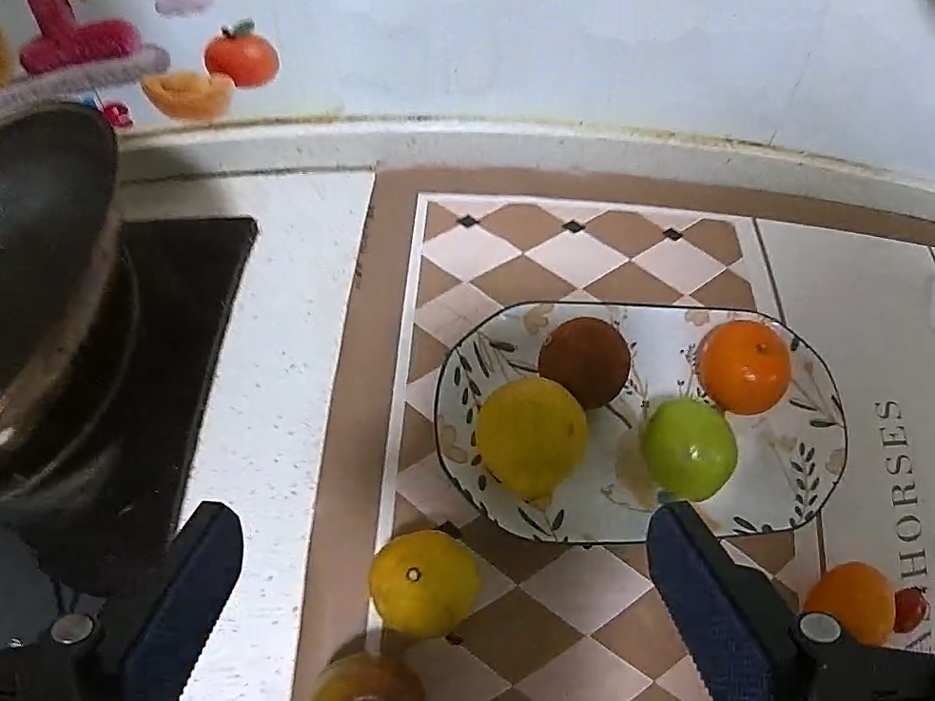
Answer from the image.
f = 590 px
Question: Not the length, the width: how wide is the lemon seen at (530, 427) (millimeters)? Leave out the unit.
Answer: 60

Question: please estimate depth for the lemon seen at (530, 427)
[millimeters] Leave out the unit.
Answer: 300

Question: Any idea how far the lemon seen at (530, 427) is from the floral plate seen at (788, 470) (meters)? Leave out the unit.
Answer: 0.193

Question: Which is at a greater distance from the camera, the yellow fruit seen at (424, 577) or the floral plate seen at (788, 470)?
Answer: floral plate

